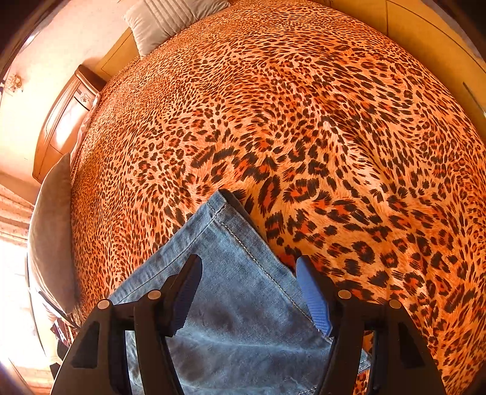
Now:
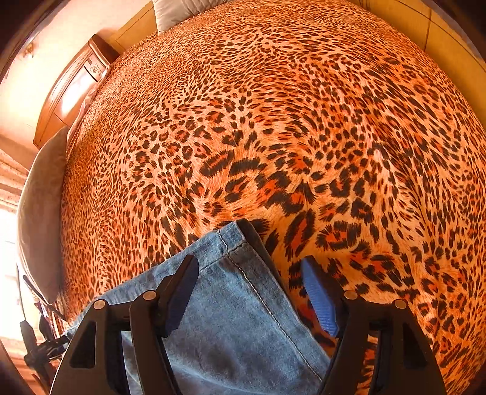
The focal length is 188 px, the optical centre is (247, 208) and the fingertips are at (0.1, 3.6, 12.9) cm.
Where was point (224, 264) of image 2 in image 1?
[214, 226]
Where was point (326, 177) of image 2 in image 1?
[285, 150]
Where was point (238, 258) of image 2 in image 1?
[223, 217]
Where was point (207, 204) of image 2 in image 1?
[199, 187]
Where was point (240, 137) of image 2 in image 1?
[218, 134]
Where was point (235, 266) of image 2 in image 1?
[222, 225]
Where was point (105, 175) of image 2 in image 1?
[113, 187]
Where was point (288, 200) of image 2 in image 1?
[257, 171]
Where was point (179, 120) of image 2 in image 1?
[171, 131]
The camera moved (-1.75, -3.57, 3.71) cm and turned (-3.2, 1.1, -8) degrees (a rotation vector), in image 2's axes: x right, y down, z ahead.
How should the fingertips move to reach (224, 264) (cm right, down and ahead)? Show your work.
Same point in image 1: (214, 226)
Lens distortion: small
Corrected for the turn = (214, 226) rotated by (3.2, -1.1, 8) degrees = (209, 211)
Parallax in y = 211 − 264 = -53 px
Pixels from centre = 211 − 208 = 3 px
Depth = (focal length × move down − pixels from centre × move ahead) ÷ parallax = (188 × (-3.57) − 3 × 3.71) ÷ (-53) = (-671.16 − 11.13) ÷ (-53) = -682.29 ÷ (-53) = 12.9 cm
Right of the camera ≈ -1.6 cm
Down from the camera ≈ 4.0 cm
From the fingertips = (right, down, depth) − fingertips = (-1.6, 4.0, 12.9) − (0.1, 3.6, 12.9) = (-1.7, 0.4, 0.0) cm
If I closed now, would that point be between the fingertips? yes
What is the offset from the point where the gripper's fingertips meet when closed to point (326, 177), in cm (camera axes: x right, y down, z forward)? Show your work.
Same point in image 1: (285, 150)
Lens distortion: too large to triangulate
Depth by eye ≈ 12.5 cm
Right of the camera ≈ 5.7 cm
Down from the camera ≈ -2.2 cm
From the fingertips = (right, down, depth) − fingertips = (5.7, -2.2, 12.5) − (0.1, 3.6, 12.9) = (5.6, -5.8, -0.4) cm
If I closed now, would that point be between the fingertips? no
